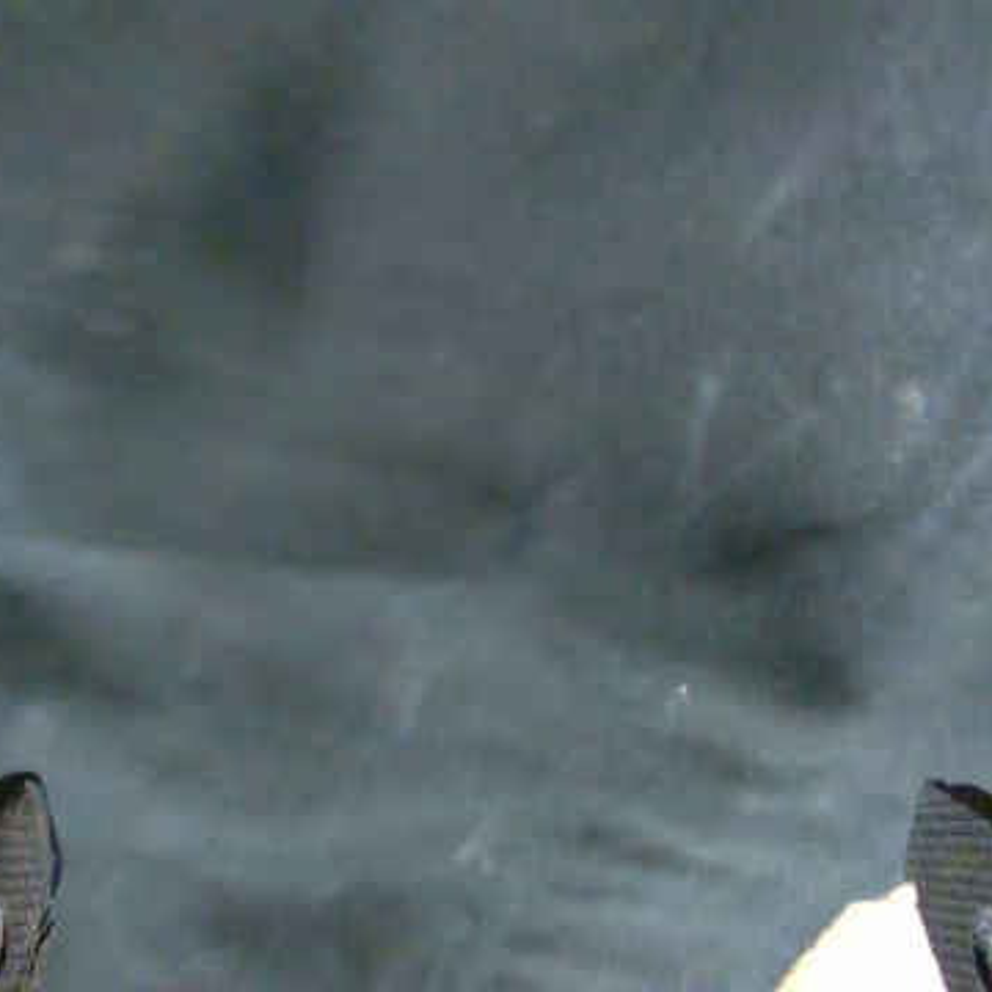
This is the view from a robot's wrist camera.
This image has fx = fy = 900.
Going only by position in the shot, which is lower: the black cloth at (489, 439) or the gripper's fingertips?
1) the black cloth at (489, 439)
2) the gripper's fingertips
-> 2) the gripper's fingertips
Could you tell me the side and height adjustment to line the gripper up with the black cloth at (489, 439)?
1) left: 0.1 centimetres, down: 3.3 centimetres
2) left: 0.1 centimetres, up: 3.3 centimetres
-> 2) left: 0.1 centimetres, up: 3.3 centimetres
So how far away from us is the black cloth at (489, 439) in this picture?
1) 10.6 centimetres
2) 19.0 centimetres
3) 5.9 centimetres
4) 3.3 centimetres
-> 1) 10.6 centimetres
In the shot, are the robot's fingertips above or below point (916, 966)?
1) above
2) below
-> 1) above
